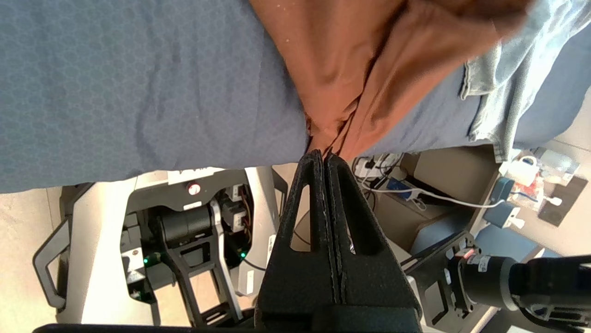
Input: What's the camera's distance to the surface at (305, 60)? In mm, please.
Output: 264
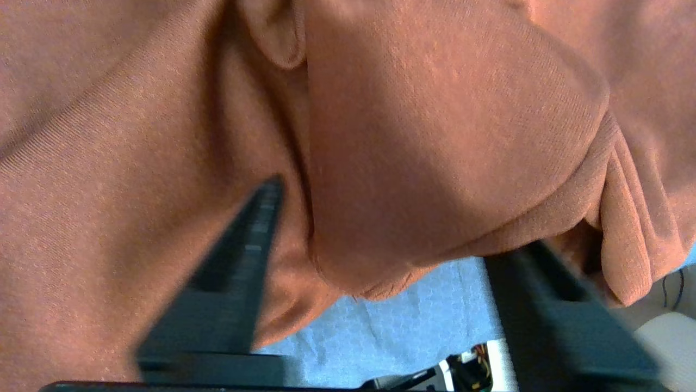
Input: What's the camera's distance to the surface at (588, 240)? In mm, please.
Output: 164
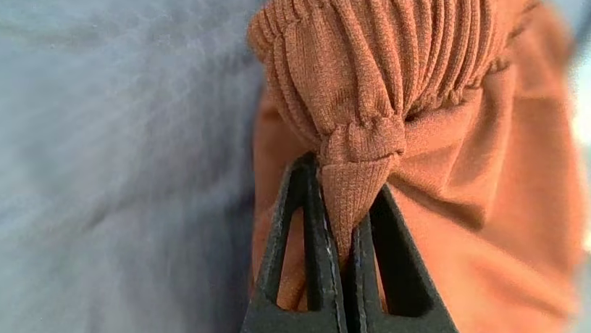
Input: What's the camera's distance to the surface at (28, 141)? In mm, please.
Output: 172
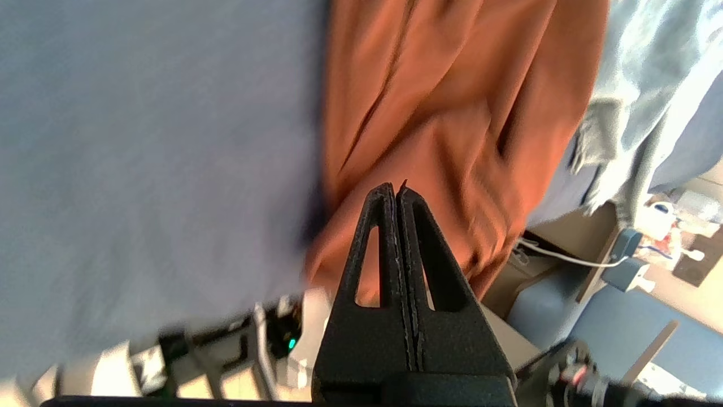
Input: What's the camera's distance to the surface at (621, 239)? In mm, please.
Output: 1111
